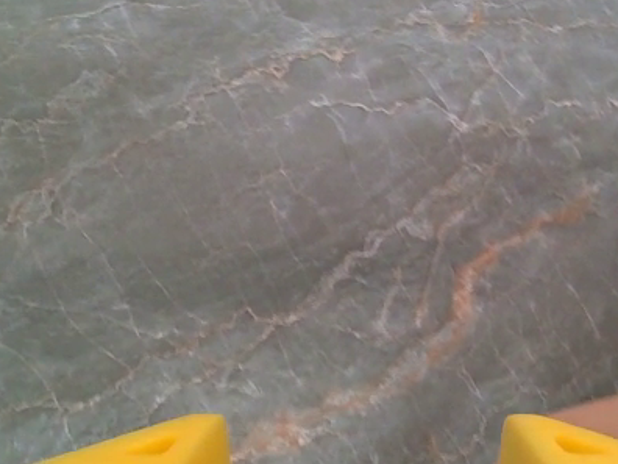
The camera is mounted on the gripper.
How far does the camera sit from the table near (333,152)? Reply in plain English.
It's roughly 20.8 centimetres from the lens.
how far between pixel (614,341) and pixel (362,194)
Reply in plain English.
I'd say 10.8 centimetres.
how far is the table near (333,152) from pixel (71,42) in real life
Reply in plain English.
Roughly 8.9 centimetres in a straight line.
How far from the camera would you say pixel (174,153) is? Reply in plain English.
About 19.2 centimetres from the camera.
